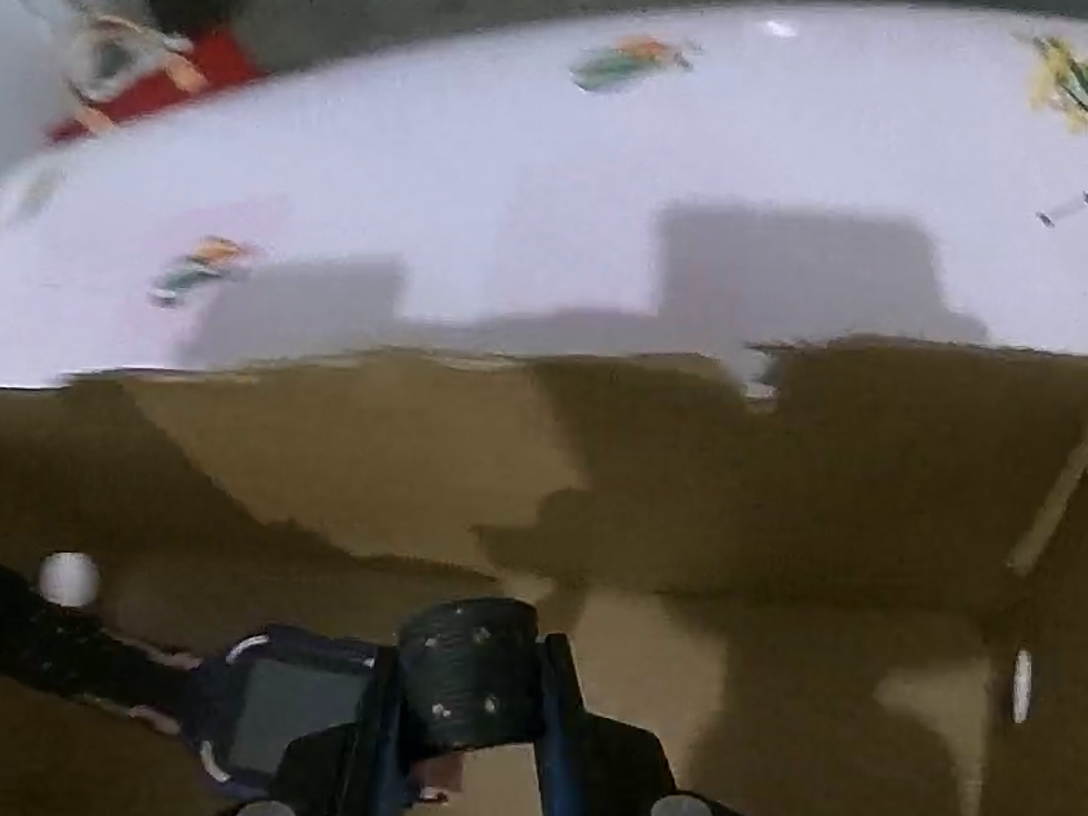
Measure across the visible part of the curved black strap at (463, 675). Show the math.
Physical span ≈ 1.8 cm
Edges: (401, 685), (539, 665)
Span in the image = √((539 − 401)² + (685 − 665)²) = 139 px
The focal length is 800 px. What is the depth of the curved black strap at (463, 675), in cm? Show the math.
Distance = focal length × physical span / span in the image = 800 × 1.8 / 139 = 10.4 cm
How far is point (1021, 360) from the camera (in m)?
0.095
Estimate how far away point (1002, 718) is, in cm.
15.5
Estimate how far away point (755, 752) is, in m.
0.185
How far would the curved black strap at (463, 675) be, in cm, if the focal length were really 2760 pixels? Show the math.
Distance = focal length × physical span / span in the image = 2760 × 1.8 / 139 = 35.7 cm
